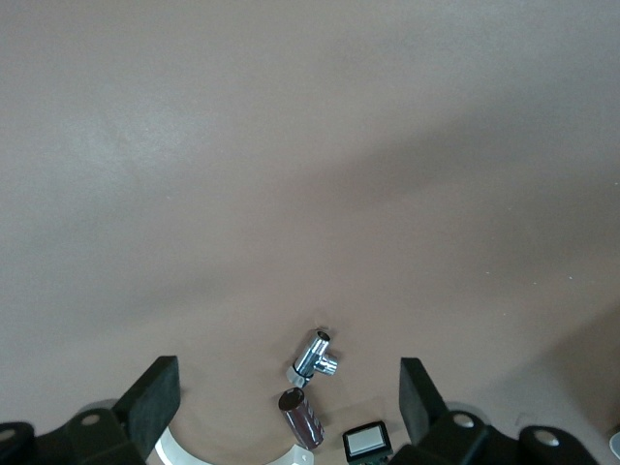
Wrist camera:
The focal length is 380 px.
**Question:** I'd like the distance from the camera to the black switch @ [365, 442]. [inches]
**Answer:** About 16.1 in.

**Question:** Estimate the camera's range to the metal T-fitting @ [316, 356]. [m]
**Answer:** About 0.367 m.

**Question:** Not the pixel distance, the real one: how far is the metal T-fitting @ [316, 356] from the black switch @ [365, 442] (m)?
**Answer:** About 0.129 m.

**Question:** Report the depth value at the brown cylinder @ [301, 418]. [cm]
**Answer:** About 38.6 cm.

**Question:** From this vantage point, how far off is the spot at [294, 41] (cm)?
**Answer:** About 28.5 cm.

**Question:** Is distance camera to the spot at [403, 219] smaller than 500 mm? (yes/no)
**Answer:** Yes.

